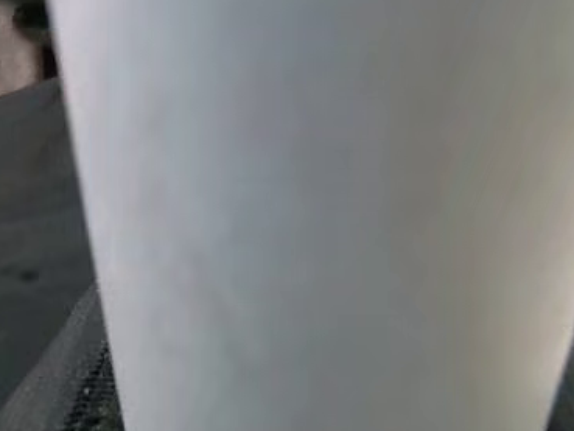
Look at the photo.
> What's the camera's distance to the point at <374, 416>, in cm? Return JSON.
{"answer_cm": 5.6}
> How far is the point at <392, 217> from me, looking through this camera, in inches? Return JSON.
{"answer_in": 1.9}
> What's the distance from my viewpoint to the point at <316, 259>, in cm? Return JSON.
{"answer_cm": 4.9}
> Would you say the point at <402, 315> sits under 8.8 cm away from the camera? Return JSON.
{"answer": true}
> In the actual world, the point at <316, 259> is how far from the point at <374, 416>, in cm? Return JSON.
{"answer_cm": 1.7}
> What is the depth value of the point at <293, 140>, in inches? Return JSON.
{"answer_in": 1.7}
